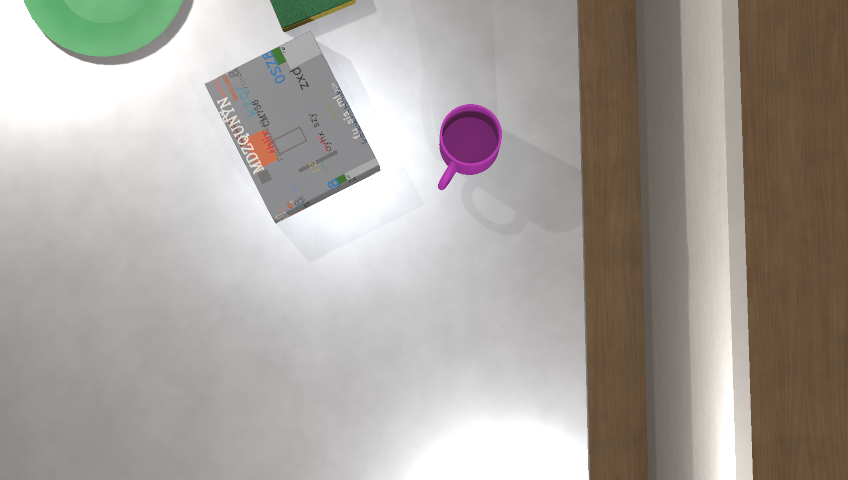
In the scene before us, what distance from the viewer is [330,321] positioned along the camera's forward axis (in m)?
2.766

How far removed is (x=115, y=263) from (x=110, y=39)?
0.978 ft

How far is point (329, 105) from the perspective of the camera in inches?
107.55

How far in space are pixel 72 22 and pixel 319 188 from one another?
40.7cm

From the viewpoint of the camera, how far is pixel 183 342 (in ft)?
9.067

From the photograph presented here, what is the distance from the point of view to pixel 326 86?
273.4 centimetres

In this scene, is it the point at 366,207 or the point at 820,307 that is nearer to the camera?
the point at 366,207

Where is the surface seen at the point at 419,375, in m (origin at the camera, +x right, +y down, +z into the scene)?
(-0.006, 0.178, 2.760)

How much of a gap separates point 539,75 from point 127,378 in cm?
67.7

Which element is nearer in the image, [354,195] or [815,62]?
[354,195]

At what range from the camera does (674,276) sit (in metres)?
3.048

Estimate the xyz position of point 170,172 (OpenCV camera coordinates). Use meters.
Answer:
(-0.336, -0.090, 2.785)

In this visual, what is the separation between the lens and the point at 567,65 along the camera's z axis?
9.182ft

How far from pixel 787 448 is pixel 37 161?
1370 mm

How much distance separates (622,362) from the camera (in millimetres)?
3465

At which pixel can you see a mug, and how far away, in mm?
(468,141), 2785 mm

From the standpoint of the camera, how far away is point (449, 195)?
2782mm

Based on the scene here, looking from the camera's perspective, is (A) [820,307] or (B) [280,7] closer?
(B) [280,7]
